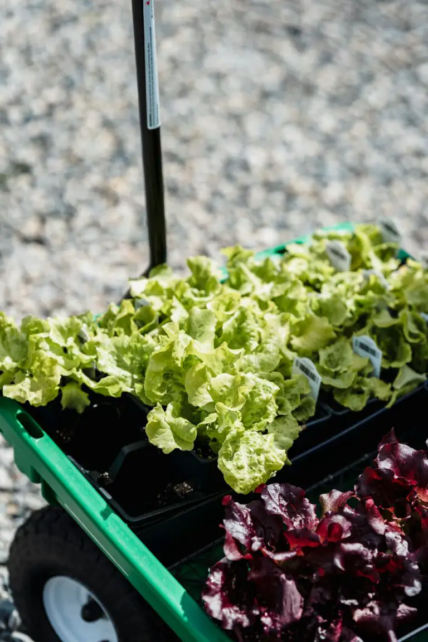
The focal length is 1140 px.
**How far away from the viewer does the white plastic plant label at (309, 374) sit?**
4.1 ft

**For this image, determine the depth of the plant label tag at (368, 351).**
4.3 ft

**For the white plastic plant label at (309, 374), is its width over 0.2 ft? Answer yes or no.**
no

